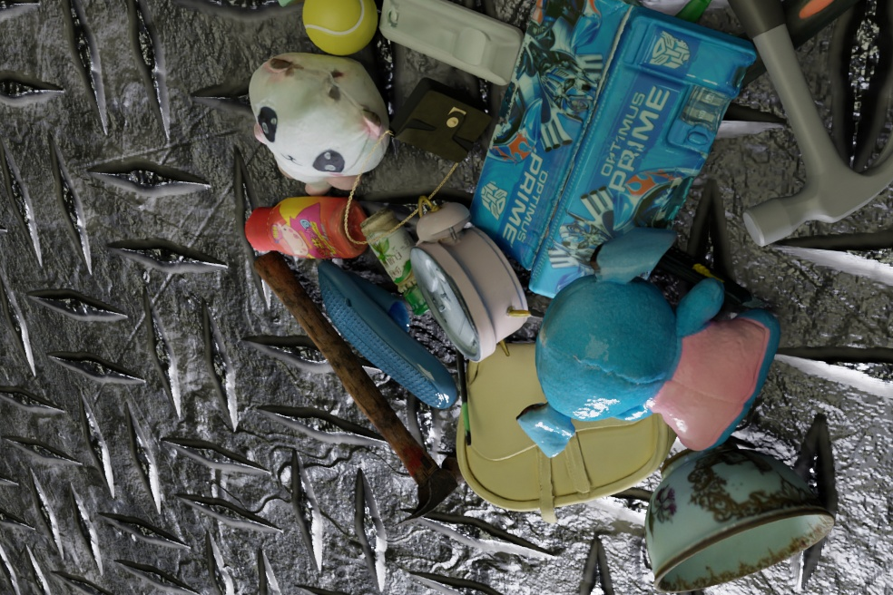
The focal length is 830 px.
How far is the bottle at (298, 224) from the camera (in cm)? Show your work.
Opposite edges: (244, 228), (361, 228)
Actual span parallel to the image plane ≈ 12.0 cm
Span in pixels = 361 - 244 = 117 px
Distance from the camera = focal length × actual span / span in pixels = 830 × 12.0 / 117 = 85.1 cm
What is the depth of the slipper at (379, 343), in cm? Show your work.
Opposite edges: (317, 268), (457, 396)
Actual span parallel to the image plane ≈ 19.2 cm
Span in pixels = √((457 - 317)² + (396 - 268)²) = 190 px
Distance from the camera = focal length × actual span / span in pixels = 830 × 19.2 / 190 = 83.9 cm
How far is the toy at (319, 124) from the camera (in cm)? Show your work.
Opposite edges: (313, 53), (313, 195)
Actual span parallel to the image plane ≈ 13.4 cm
Span in pixels = 195 - 53 = 142 px
Distance from the camera = focal length × actual span / span in pixels = 830 × 13.4 / 142 = 78.3 cm
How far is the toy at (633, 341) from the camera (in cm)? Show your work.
Opposite edges: (534, 341), (780, 341)
Actual span parallel to the image plane ≈ 19.3 cm
Span in pixels = 780 - 534 = 246 px
Distance from the camera = focal length × actual span / span in pixels = 830 × 19.3 / 246 = 65.1 cm
